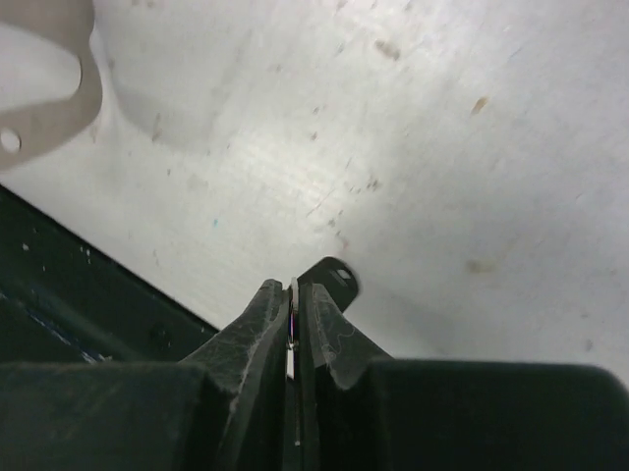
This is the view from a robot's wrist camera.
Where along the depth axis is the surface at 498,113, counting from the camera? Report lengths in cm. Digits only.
16.6
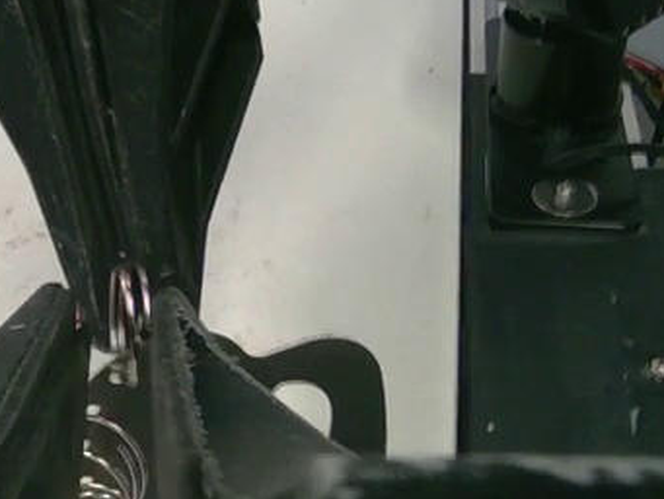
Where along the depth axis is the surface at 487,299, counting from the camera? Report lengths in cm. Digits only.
42.2
